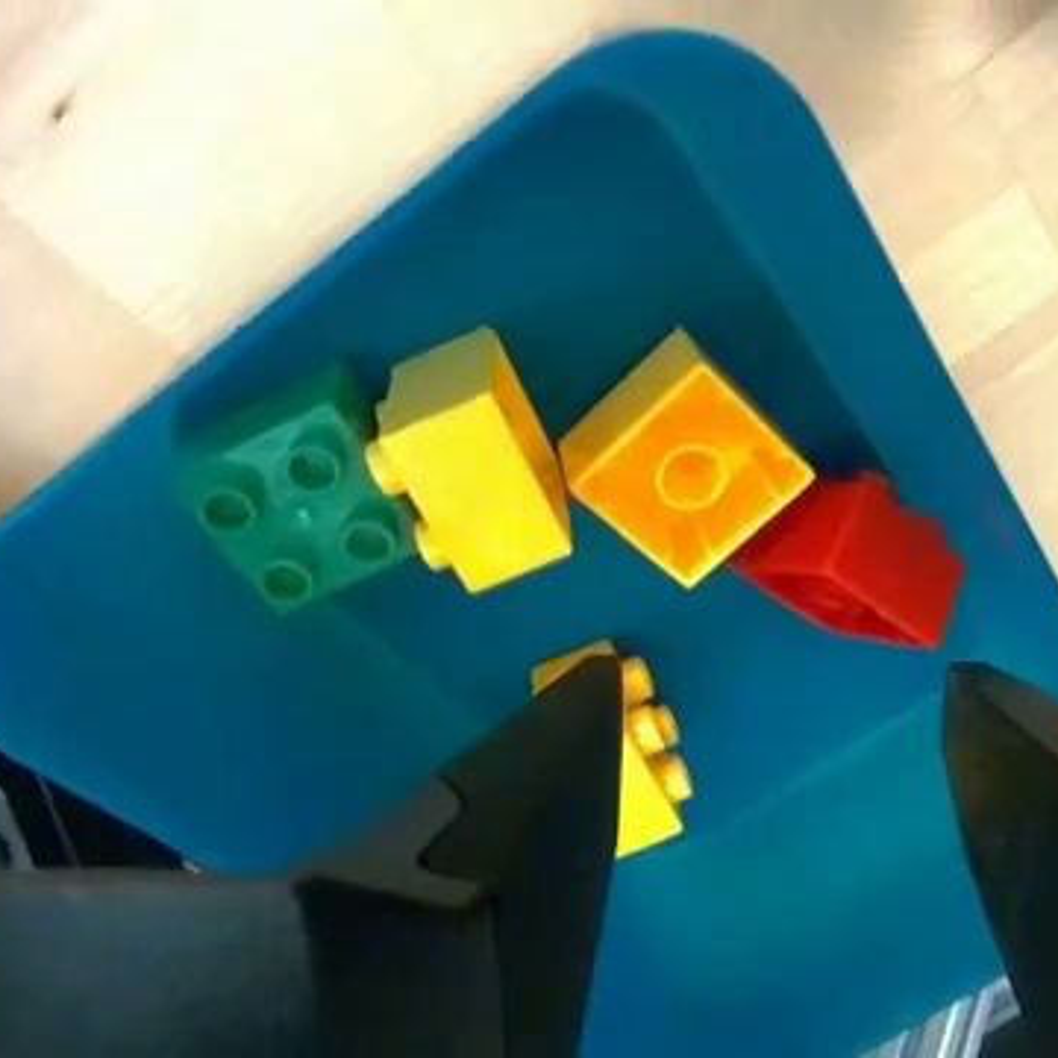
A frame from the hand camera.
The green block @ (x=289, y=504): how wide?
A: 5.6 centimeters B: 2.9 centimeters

B

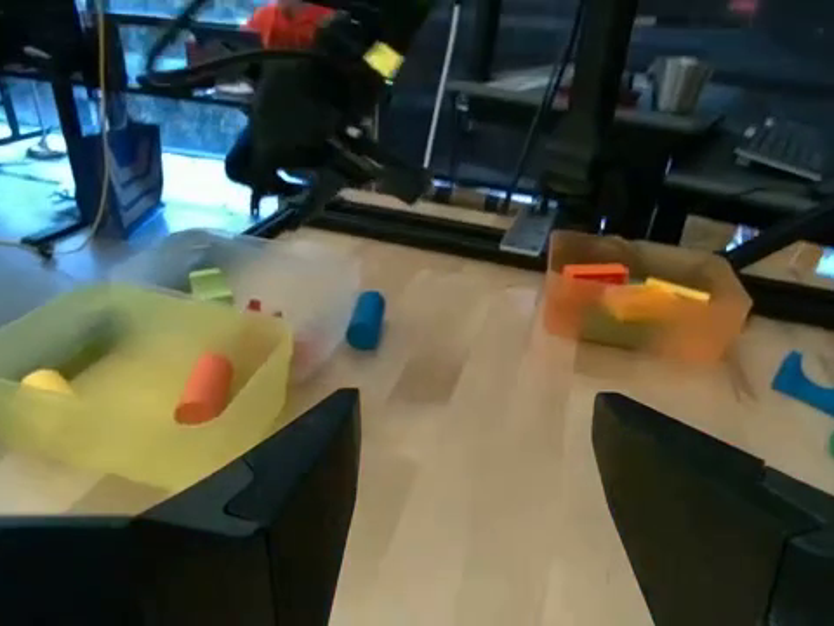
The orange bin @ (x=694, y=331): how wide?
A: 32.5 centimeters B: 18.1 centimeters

B

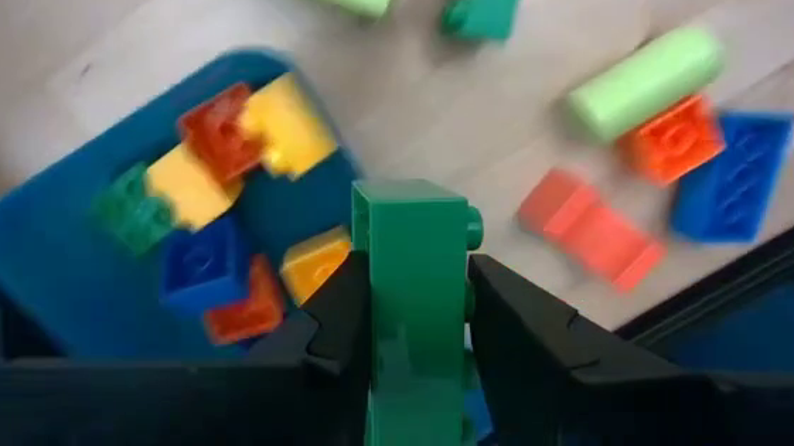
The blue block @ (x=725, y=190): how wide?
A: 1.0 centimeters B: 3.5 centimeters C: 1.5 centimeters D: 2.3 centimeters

B

